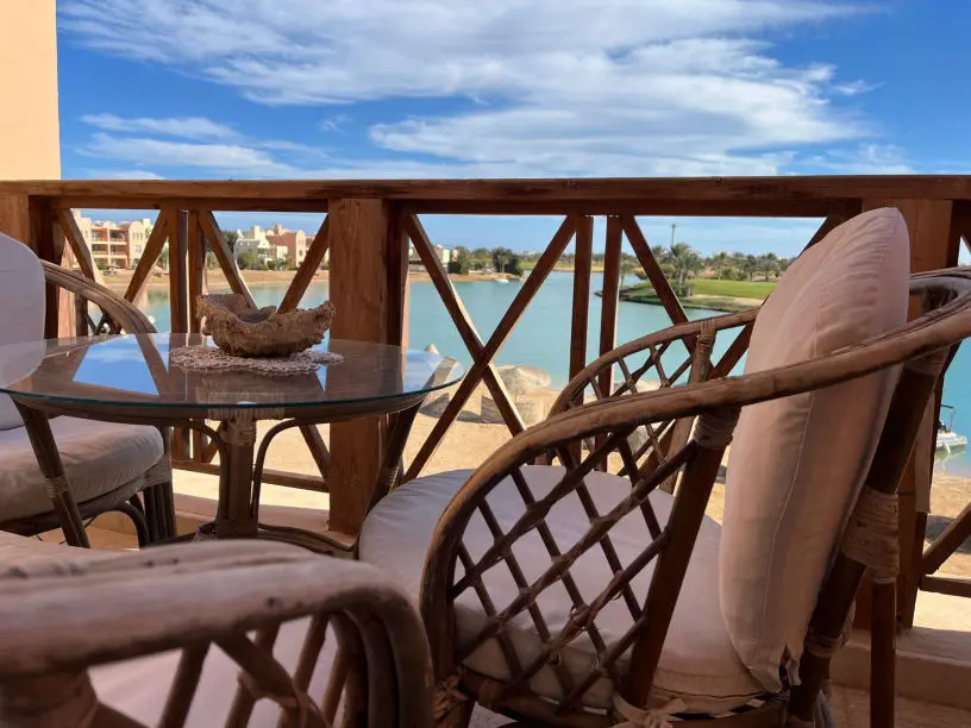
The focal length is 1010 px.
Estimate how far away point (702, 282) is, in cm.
222.6
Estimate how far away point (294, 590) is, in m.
0.744
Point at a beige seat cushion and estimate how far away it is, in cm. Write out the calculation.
Location: (806, 437)
Opposite edges: (752, 672), (870, 212)
Apparent size = sqrt((870 - 752)^2 + (672 - 212)^2) = 475 px
Real size ≈ 50.1 cm
Distance from the camera = focal length * real size / apparent size = 1010 * 50.1 / 475 = 106.5 cm
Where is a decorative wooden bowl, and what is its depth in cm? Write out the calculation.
Location: (262, 326)
Opposite edges: (205, 321), (326, 331)
Apparent size = sqrt((326 - 205)^2 + (331 - 321)^2) = 121 px
Real size ≈ 20.0 cm
Distance from the camera = focal length * real size / apparent size = 1010 * 20.0 / 121 = 166.9 cm
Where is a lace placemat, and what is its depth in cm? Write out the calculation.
Location: (250, 364)
Opposite edges: (169, 359), (342, 361)
Apparent size = sqrt((342 - 169)^2 + (361 - 359)^2) = 173 px
Real size ≈ 28.0 cm
Distance from the camera = focal length * real size / apparent size = 1010 * 28.0 / 173 = 163.5 cm
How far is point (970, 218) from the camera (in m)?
1.757
